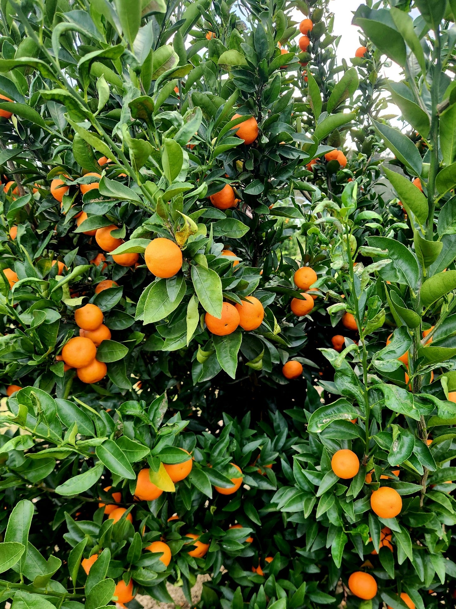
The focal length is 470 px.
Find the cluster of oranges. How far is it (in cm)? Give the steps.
Location: (86, 344)
Endpoints: (83, 382), (90, 304)
Size in the image = sqrt((90 - 83)**2 + (382 - 304)**2) = 78 px
Real size ~ 14.4 cm
Distance = focal length * real size / size in the image = 470 * 14.4 / 78 = 86.8 cm
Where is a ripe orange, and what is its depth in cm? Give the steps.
Location: (163, 258)
Endpoints: (154, 239), (172, 276)
Size in the image = sqrt((172 - 154)**2 + (276 - 239)**2) = 41 px
Real size ~ 5.6 cm
Distance = focal length * real size / size in the image = 470 * 5.6 / 41 = 64.2 cm
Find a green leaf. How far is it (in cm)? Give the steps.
Location: (401, 147)
Endpoints: (372, 119), (422, 170)
Size in the image = sqrt((422 - 372)**2 + (170 - 119)**2) = 71 px
Real size ~ 9.2 cm
Distance = focal length * real size / size in the image = 470 * 9.2 / 71 = 60.9 cm
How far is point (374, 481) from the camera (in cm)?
77.3
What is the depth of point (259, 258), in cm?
108.8
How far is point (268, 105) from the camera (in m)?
0.913
